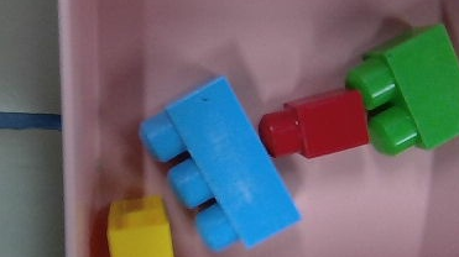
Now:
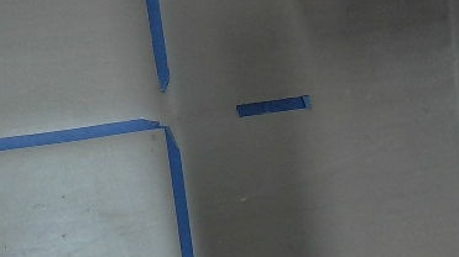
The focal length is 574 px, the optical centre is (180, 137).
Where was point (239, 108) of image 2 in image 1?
out of view
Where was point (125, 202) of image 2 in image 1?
out of view
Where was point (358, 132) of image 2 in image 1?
out of view
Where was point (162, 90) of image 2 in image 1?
out of view
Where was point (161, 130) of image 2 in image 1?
out of view
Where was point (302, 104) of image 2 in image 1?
out of view
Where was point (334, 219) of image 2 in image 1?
out of view
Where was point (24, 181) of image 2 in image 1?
out of view
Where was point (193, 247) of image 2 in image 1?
out of view
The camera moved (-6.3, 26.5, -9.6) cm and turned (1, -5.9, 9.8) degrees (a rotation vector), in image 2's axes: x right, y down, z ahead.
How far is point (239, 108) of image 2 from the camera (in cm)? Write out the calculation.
Match in image 1: out of view, so can't triangulate
Estimated depth ≈ 47.3 cm
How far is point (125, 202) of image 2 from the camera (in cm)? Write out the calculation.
Match in image 1: out of view, so can't triangulate
Estimated depth ≈ 48.0 cm
